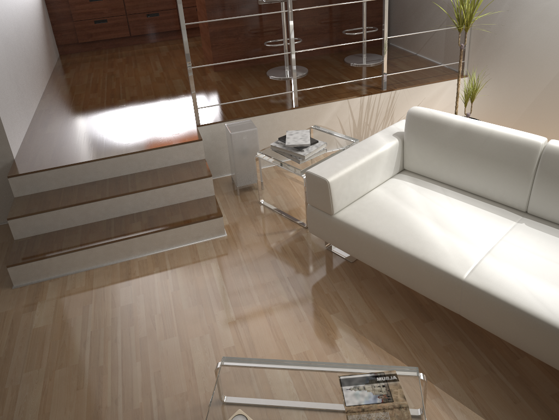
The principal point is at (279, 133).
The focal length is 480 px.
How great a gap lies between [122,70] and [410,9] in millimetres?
2962

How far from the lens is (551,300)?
1785 mm

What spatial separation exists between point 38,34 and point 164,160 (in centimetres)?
253

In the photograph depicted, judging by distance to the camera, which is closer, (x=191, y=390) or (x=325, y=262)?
(x=191, y=390)

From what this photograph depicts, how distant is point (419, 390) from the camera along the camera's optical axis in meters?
1.65

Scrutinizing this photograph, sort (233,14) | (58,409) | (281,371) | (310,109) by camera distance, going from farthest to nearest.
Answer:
(233,14) → (310,109) → (58,409) → (281,371)

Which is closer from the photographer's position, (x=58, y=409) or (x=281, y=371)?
(x=281, y=371)

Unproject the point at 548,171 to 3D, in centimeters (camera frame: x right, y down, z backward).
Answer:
(123, 17, -218)

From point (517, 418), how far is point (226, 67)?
364 cm

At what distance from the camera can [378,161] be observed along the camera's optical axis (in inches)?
102

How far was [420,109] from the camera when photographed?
2.67 metres

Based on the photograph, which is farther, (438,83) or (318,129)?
(438,83)

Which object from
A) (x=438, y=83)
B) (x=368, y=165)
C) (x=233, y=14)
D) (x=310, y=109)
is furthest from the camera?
(x=233, y=14)

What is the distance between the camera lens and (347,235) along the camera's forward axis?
237cm

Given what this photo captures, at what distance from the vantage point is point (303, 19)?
4738 millimetres

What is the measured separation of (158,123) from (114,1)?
2859 millimetres

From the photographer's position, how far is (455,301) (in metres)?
1.99

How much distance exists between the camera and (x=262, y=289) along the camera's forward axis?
2.51 metres

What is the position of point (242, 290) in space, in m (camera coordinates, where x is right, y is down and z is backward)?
(-0.19, 0.82, -2.51)

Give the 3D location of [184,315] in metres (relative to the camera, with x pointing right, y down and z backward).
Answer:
(-0.47, 0.91, -2.38)

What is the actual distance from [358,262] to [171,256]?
1091 mm

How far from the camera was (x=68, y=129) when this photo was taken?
11.7ft

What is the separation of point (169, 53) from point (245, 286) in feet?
11.7
